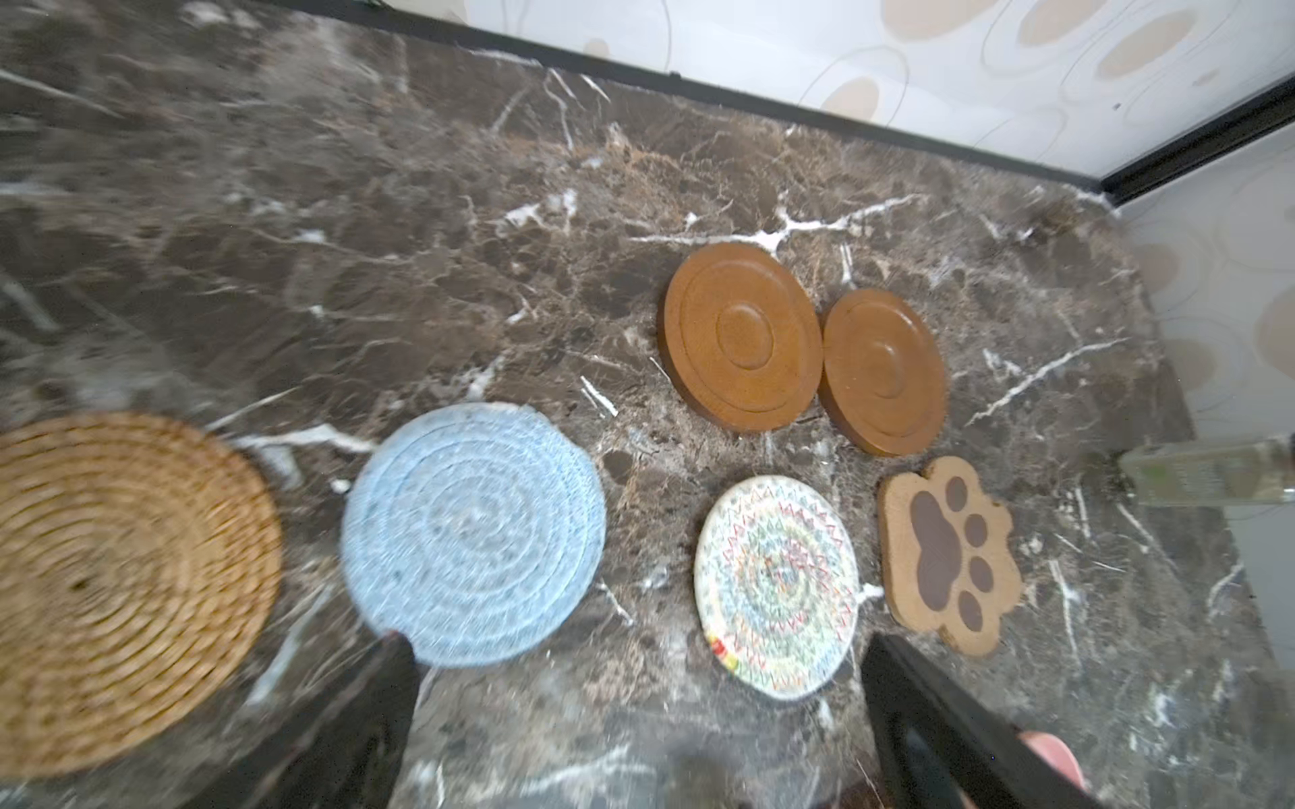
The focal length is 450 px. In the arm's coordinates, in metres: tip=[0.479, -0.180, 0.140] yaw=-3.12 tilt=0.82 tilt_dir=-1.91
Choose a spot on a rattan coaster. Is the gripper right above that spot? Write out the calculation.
Rattan coaster: pixel (137, 512)
Where the gripper would land: (540, 606)
Offset right in the picture ≈ -0.143 m
Offset up in the picture ≈ 0.035 m
Picture right, in the arm's axes = (cos(yaw), sin(yaw)) = (cos(-3.12), sin(-3.12)) = (-1.000, -0.022)
Picture up, in the arm's axes = (-sin(yaw), cos(yaw)) = (0.022, -1.000)
Move = offset right × picture right + offset up × picture up = -0.143 × (-1.000, -0.022) + 0.035 × (0.022, -1.000) = (0.144, -0.032) m
New position = tip + move = (0.479, -0.180) + (0.144, -0.032) = (0.623, -0.212) m
Distance to move = √(0.144² + (-0.032)²) = 0.148 m
Lined up (within 0.02 m)? 0.148 ≥ 0.02, so no
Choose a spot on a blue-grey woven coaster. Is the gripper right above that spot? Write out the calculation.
Blue-grey woven coaster: pixel (474, 520)
Where the gripper would land: (540, 606)
Offset right in the picture ≈ -0.031 m
Offset up in the picture ≈ 0.034 m
Picture right, in the arm's axes = (cos(yaw), sin(yaw)) = (cos(-3.12), sin(-3.12)) = (-1.000, -0.022)
Picture up, in the arm's axes = (-sin(yaw), cos(yaw)) = (0.022, -1.000)
Move = offset right × picture right + offset up × picture up = -0.031 × (-1.000, -0.022) + 0.034 × (0.022, -1.000) = (0.032, -0.033) m
New position = tip + move = (0.479, -0.180) + (0.032, -0.033) = (0.511, -0.213) m
Distance to move = √(0.032² + (-0.033)²) = 0.046 m
Lined up (within 0.02 m)? 0.046 ≥ 0.02, so no
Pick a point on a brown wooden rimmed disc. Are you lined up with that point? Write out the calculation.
Brown wooden rimmed disc: pixel (739, 338)
Where the gripper would land: (540, 606)
Offset right in the picture ≈ 0.109 m
Offset up in the picture ≈ 0.134 m
Picture right, in the arm's axes = (cos(yaw), sin(yaw)) = (cos(-3.12), sin(-3.12)) = (-1.000, -0.022)
Picture up, in the arm's axes = (-sin(yaw), cos(yaw)) = (0.022, -1.000)
Move = offset right × picture right + offset up × picture up = 0.109 × (-1.000, -0.022) + 0.134 × (0.022, -1.000) = (-0.106, -0.136) m
New position = tip + move = (0.479, -0.180) + (-0.106, -0.136) = (0.373, -0.316) m
Distance to move = √((-0.106)² + (-0.136)²) = 0.172 m
Lined up (within 0.02 m)? 0.172 ≥ 0.02, so no
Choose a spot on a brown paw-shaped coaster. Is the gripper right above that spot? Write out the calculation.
Brown paw-shaped coaster: pixel (951, 574)
Where the gripper would land: (540, 606)
Offset right in the picture ≈ 0.261 m
Offset up in the picture ≈ 0.005 m
Picture right, in the arm's axes = (cos(yaw), sin(yaw)) = (cos(-3.12), sin(-3.12)) = (-1.000, -0.022)
Picture up, in the arm's axes = (-sin(yaw), cos(yaw)) = (0.022, -1.000)
Move = offset right × picture right + offset up × picture up = 0.261 × (-1.000, -0.022) + 0.005 × (0.022, -1.000) = (-0.261, -0.011) m
New position = tip + move = (0.479, -0.180) + (-0.261, -0.011) = (0.218, -0.191) m
Distance to move = √((-0.261)² + (-0.011)²) = 0.261 m
Lined up (within 0.02 m)? 0.261 ≥ 0.02, so no
